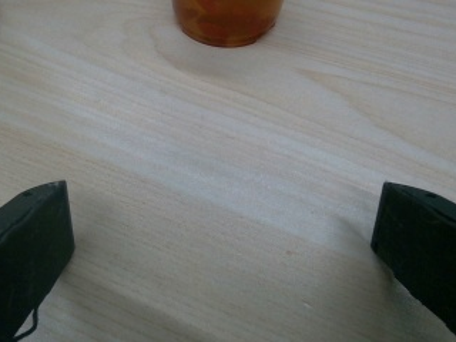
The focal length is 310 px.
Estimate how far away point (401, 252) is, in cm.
7.6
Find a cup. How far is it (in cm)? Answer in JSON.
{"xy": [227, 17], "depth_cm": 12.4}
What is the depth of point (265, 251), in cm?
9.6
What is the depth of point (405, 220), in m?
0.074
